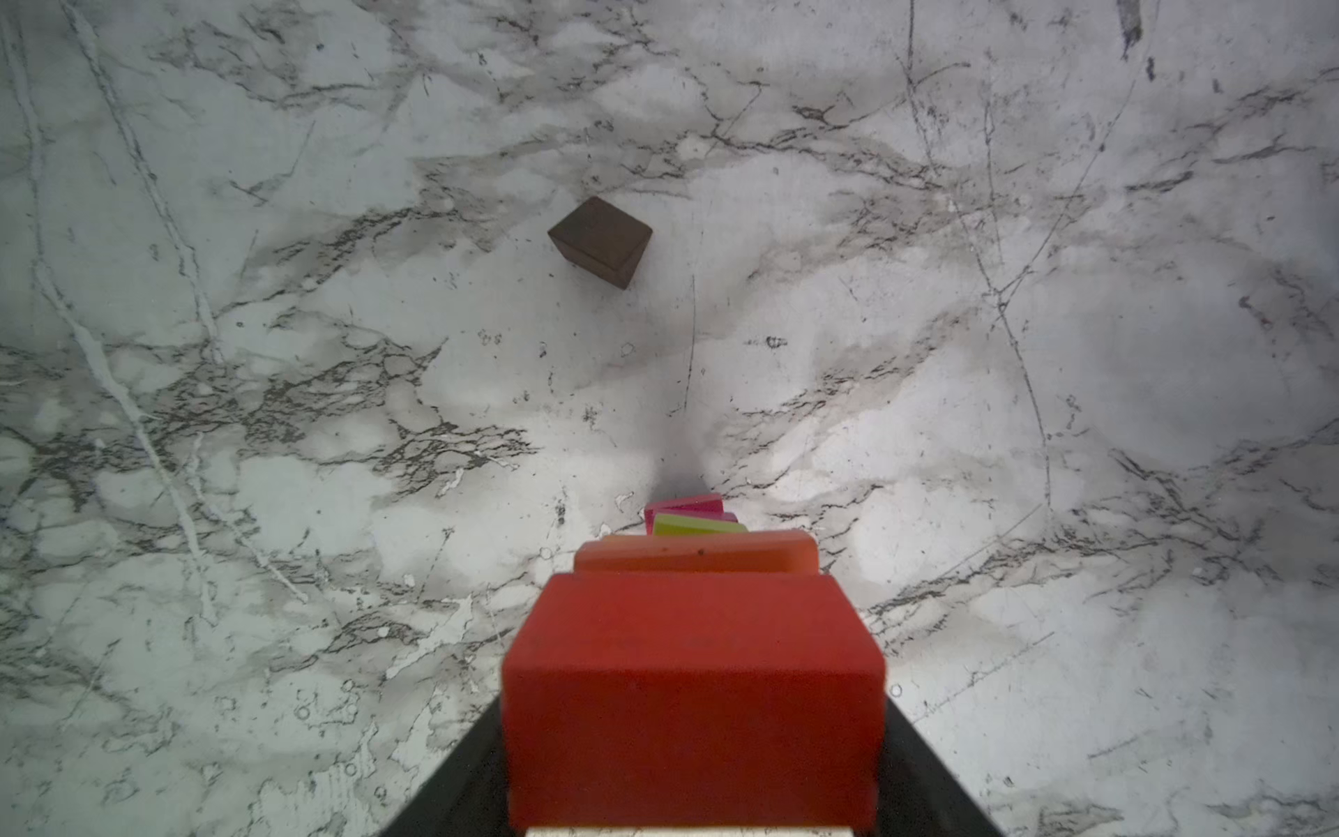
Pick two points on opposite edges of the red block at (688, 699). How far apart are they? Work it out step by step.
True size: about 5.9 cm
Endpoints: (501, 699), (883, 701)
Apparent size = sqrt((883 - 501)^2 + (701 - 699)^2) = 382 px
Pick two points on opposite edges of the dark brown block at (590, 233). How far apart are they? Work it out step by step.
True size: about 3.2 cm
Endpoints: (563, 218), (639, 260)
Apparent size = sqrt((639 - 563)^2 + (260 - 218)^2) = 87 px
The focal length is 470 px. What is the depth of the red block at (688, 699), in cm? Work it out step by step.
Distance from the camera = focal length * true size / apparent size = 470 * 5.9 / 382 = 7.3 cm
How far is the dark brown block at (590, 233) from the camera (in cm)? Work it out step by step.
Distance from the camera = focal length * true size / apparent size = 470 * 3.2 / 87 = 17.3 cm
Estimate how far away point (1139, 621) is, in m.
0.211
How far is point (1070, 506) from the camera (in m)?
0.209
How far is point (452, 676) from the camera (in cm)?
20.3
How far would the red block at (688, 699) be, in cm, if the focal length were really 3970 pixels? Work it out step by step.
Distance from the camera = focal length * true size / apparent size = 3970 * 5.9 / 382 = 61.3 cm
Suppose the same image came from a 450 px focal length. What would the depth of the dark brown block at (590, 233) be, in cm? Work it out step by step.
Distance from the camera = focal length * true size / apparent size = 450 * 3.2 / 87 = 16.6 cm
